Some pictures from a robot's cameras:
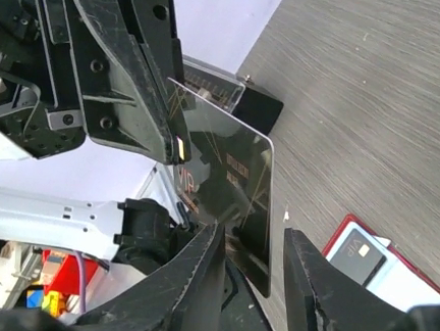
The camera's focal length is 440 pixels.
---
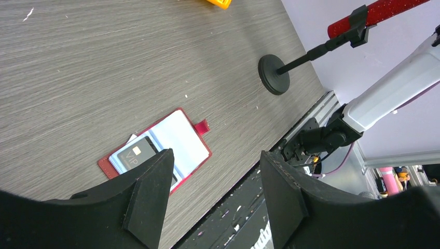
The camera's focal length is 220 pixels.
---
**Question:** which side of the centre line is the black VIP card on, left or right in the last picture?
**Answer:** left

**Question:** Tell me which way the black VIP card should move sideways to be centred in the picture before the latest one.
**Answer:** left

